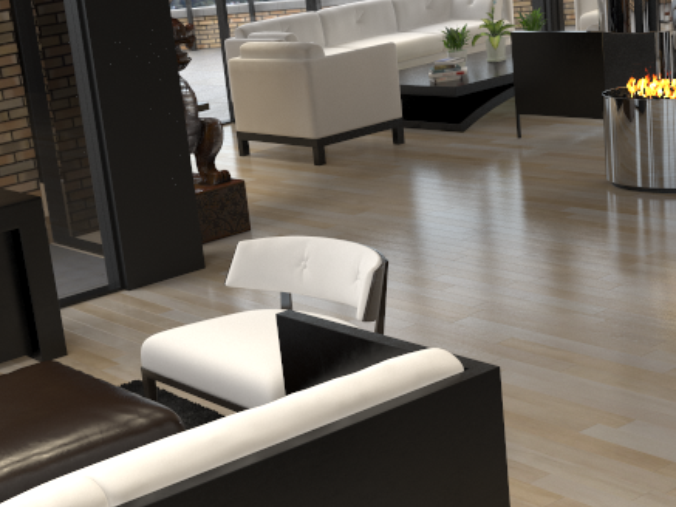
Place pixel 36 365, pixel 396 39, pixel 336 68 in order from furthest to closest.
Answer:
1. pixel 396 39
2. pixel 336 68
3. pixel 36 365

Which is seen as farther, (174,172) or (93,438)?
(174,172)

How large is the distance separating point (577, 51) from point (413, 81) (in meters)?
1.81

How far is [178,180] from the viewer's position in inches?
282

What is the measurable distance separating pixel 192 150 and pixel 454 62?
125 inches

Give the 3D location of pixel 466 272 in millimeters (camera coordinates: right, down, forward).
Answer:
(615, 97, 6717)

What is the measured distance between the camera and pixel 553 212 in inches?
303

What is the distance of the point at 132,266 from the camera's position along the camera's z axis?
704 cm

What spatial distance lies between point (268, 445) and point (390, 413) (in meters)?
0.30

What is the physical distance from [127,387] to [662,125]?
3.64 meters

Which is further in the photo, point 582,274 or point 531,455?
point 582,274

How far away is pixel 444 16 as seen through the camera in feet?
43.2

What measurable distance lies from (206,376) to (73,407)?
0.60m

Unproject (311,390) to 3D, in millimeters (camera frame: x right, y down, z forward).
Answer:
(-59, 303, 3015)

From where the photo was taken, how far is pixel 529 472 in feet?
14.5

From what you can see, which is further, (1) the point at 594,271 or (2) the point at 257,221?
(2) the point at 257,221

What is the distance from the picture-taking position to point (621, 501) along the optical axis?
4.15 metres

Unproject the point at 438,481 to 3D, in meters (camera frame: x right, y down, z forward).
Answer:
(0.23, 0.52, 3.12)

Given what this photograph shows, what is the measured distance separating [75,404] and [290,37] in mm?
7679

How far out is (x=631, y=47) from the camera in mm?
9326

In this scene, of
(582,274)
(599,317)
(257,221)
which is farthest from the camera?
(257,221)

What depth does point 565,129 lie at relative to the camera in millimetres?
10067

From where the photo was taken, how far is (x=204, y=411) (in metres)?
5.17
